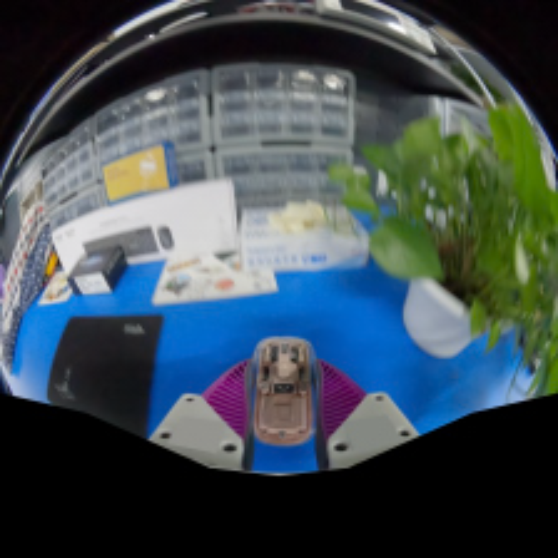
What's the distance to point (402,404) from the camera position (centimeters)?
18.6
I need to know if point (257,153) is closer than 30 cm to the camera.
no
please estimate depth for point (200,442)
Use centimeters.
6.3
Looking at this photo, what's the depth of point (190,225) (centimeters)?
38.1
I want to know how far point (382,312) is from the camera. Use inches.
11.8
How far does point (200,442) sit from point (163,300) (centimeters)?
31.0
